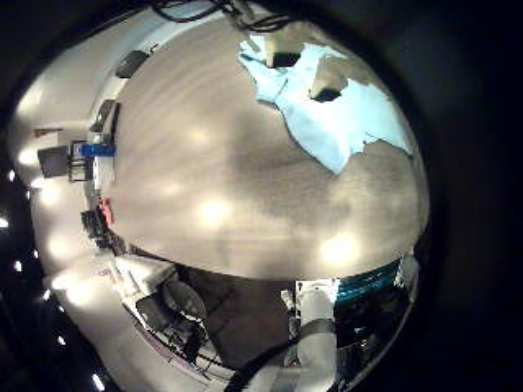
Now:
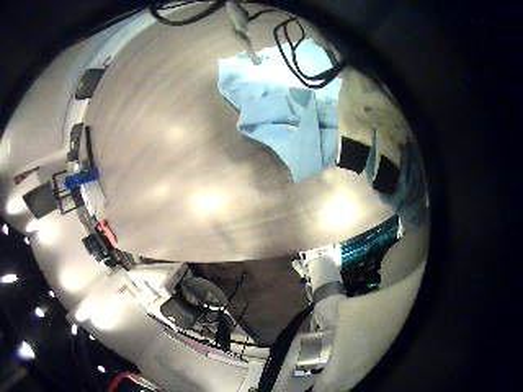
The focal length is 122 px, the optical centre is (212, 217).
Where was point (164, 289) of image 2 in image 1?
[145, 285]
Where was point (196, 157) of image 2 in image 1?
[215, 158]
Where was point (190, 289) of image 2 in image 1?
[171, 293]
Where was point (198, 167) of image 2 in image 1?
[214, 168]
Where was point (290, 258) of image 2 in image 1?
[282, 287]
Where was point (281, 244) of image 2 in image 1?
[279, 268]
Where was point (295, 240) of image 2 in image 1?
[293, 267]
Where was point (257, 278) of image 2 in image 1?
[242, 300]
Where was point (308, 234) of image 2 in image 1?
[308, 264]
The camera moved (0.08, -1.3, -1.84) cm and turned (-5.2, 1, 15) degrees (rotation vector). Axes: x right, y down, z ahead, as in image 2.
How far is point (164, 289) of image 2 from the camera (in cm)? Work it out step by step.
Same point in image 1: (145, 285)
Lens distortion: too large to triangulate
Estimated depth ≈ 122.6 cm
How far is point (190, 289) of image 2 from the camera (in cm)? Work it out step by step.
Same point in image 1: (171, 293)
Lens distortion: too large to triangulate
Estimated depth ≈ 125.1 cm
